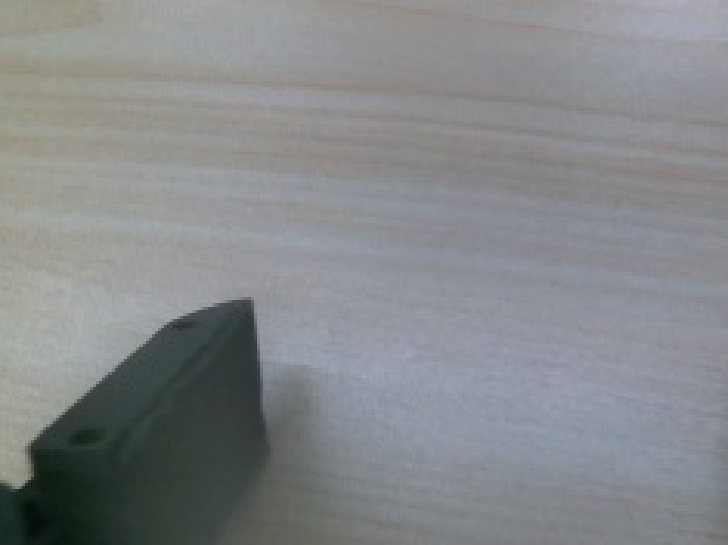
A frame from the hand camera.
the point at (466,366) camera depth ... 0.110 metres.
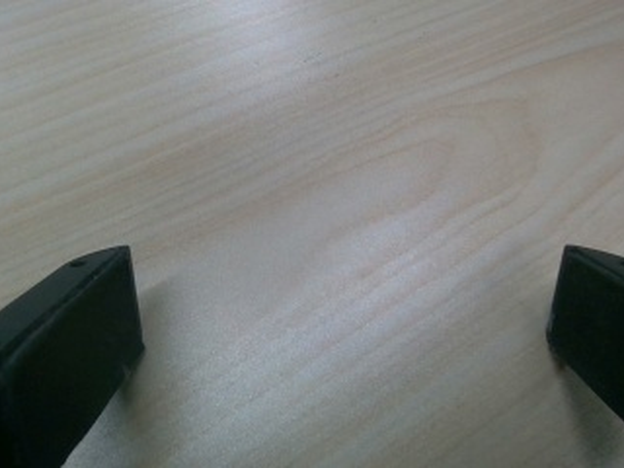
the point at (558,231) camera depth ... 0.128 metres.
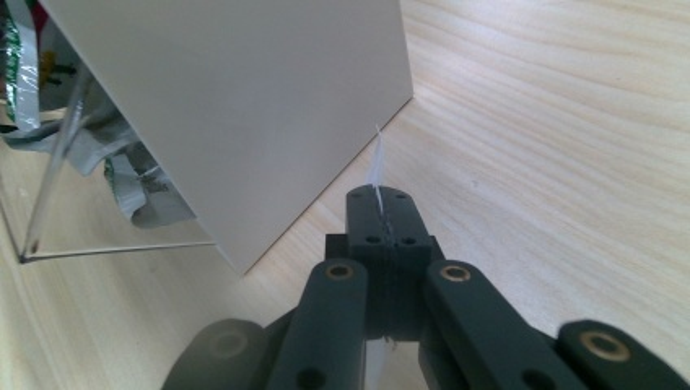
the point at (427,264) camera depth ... 0.081 metres.
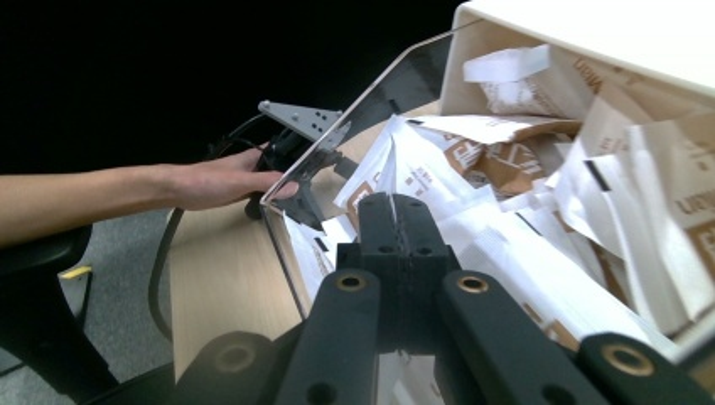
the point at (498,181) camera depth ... 0.140 metres.
